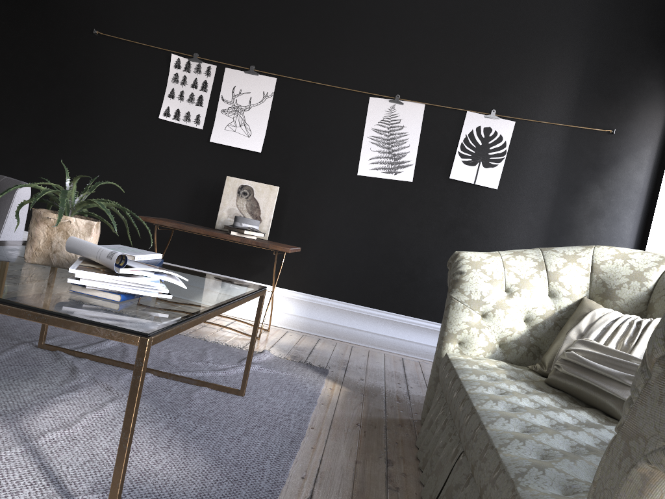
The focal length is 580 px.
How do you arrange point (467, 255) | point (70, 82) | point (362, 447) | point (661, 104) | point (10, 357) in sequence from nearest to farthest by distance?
point (362, 447) < point (10, 357) < point (467, 255) < point (661, 104) < point (70, 82)

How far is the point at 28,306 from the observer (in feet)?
4.69

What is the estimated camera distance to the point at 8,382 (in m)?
2.40

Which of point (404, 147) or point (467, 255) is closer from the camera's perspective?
point (467, 255)

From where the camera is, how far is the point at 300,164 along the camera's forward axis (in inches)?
193

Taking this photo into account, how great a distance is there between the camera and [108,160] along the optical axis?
5039 mm

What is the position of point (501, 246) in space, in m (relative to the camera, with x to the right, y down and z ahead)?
(1.40, -0.12, 4.78)

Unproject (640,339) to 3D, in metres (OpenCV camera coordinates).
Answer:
(1.30, 0.33, 2.43)

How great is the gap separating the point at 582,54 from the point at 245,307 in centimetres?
348

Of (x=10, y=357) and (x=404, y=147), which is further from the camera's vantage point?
(x=404, y=147)

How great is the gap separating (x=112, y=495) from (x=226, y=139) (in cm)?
387

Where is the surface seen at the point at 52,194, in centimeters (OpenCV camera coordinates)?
(-99, -23, 203)

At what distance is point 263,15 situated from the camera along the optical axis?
4.88 metres

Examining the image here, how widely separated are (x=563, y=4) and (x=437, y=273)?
2.41 metres

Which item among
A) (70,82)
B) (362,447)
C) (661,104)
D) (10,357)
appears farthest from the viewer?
(70,82)

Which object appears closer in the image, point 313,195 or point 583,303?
point 583,303

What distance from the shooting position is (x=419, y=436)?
2689 millimetres

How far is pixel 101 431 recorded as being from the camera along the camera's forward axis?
2121mm

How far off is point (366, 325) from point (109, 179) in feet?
8.46

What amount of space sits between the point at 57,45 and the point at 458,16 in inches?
136

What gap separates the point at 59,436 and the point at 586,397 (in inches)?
76.0

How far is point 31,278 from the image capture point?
5.86 feet

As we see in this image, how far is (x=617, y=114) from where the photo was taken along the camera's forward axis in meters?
4.67
